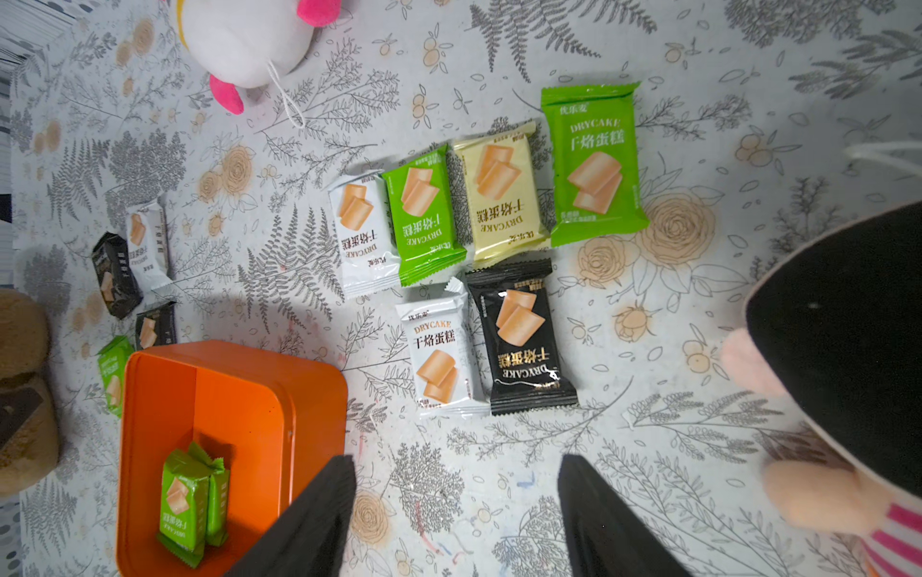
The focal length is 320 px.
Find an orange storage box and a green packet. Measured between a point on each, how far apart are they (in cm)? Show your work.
Orange storage box: at (257, 403), depth ≈ 29.4 cm
Green packet: at (590, 113), depth ≈ 18.3 cm
Difference across the image ≈ 32.0 cm
Depth difference = 29.4 - 18.3 = 11.1 cm
Straight-line distance = √(difference across the image² + depth difference²) = √(32.0² + 11.1²) = 33.9 cm
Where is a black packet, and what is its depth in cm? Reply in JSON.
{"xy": [529, 383], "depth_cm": 19.7}
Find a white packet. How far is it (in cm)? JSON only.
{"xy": [370, 255], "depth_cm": 23.9}
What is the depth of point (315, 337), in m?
0.274
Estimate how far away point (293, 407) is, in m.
0.214
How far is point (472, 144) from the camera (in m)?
0.214
